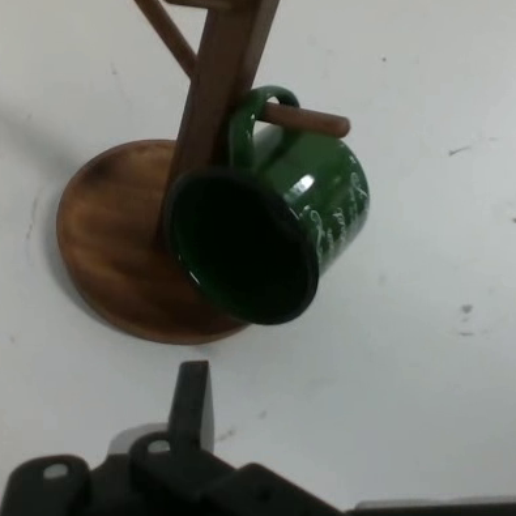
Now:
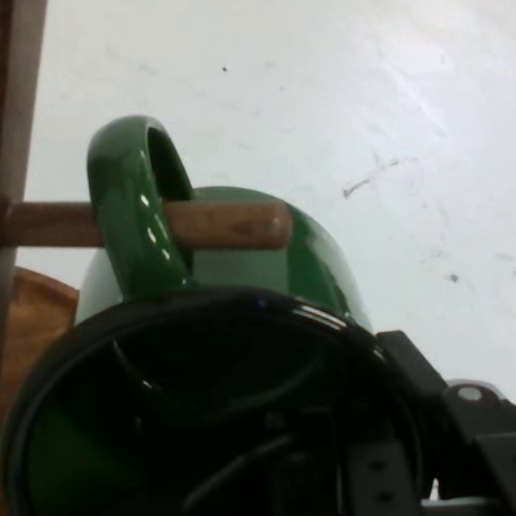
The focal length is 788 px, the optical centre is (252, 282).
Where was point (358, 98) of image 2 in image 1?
[478, 91]
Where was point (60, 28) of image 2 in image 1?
[280, 18]
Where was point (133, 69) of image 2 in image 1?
[322, 51]
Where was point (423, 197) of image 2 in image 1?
[509, 165]
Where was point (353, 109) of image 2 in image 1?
[472, 98]
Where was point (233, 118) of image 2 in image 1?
[383, 91]
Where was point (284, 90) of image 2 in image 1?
[424, 78]
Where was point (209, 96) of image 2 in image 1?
[370, 75]
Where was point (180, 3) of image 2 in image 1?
[364, 10]
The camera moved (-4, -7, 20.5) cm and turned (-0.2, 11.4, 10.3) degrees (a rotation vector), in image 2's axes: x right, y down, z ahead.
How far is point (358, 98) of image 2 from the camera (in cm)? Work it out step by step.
Same point in image 1: (478, 91)
Lens distortion: small
With the camera's turn undone = (478, 91) rotated by (0.2, -11.4, -10.3) degrees = (280, 72)
Shift in x = 280 − 358 = -78 px
Pixels from centre = 280 − 252 = 28 px
Depth = (focal length × move right − pixels from centre × move ahead) / shift = (788 × (-4) − 28 × 20.5) / (-78) = (-3152 − 574) / (-78) = -3726 / (-78) = 47.8 cm
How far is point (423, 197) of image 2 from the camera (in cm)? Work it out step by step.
Same point in image 1: (509, 165)
Lens distortion: small
With the camera's turn undone = (509, 165) rotated by (0.2, -11.4, -10.3) degrees = (321, 138)
Shift in x = 321 − 423 = -102 px
Pixels from centre = 321 − 252 = 69 px
Depth = (focal length × move right − pixels from centre × move ahead) / shift = (788 × (-4) − 69 × 20.5) / (-102) = (-3152 − 1414.5) / (-102) = -4566.5 / (-102) = 44.8 cm
